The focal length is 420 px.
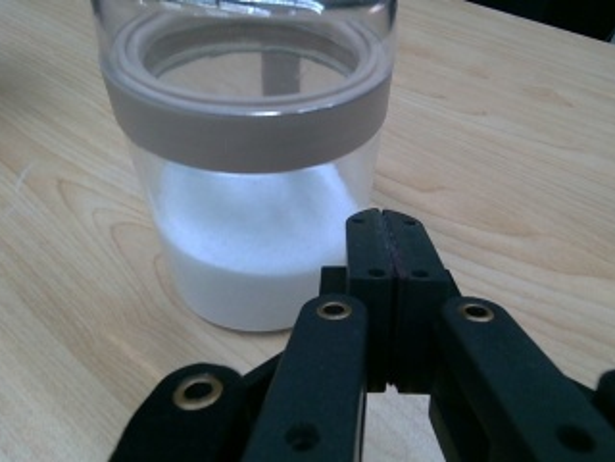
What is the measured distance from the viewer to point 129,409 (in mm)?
137

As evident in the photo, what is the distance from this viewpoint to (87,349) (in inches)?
5.98

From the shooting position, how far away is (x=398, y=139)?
9.95 inches

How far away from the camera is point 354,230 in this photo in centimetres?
9.9

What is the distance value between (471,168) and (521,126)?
0.231ft

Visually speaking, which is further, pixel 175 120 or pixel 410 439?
pixel 410 439

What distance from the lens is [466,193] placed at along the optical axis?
0.715ft

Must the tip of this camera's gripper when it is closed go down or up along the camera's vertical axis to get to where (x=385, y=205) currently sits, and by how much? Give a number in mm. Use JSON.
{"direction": "up", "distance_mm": 22}

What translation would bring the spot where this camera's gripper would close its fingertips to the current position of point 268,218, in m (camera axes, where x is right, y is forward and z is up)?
(-0.030, 0.013, 0.012)

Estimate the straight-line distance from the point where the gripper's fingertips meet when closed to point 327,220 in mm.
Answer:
19

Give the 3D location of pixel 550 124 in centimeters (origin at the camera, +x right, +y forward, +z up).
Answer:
(16.8, 27.4, 7.4)

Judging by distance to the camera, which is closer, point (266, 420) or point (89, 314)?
point (266, 420)

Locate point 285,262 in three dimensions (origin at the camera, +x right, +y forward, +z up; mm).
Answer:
(-6, 121, -9)

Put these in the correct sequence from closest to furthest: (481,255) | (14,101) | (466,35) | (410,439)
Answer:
(410,439) < (481,255) < (14,101) < (466,35)

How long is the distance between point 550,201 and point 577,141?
0.251ft

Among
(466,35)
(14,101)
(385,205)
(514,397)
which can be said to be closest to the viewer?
(514,397)

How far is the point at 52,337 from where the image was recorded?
0.15 metres

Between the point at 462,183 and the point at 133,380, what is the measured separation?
18.1 cm

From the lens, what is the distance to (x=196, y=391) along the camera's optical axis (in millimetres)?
63

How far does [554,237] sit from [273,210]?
151 mm

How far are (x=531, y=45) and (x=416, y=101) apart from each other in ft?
0.59

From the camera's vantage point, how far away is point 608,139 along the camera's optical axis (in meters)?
0.26

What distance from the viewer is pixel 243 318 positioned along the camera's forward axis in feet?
0.48

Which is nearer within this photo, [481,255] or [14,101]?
[481,255]

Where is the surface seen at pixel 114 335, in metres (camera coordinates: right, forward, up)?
(-0.069, 0.156, -0.038)

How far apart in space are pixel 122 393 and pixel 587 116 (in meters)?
0.33

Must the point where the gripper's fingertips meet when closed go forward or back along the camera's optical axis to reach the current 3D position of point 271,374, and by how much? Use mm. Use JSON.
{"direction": "back", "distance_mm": 40}
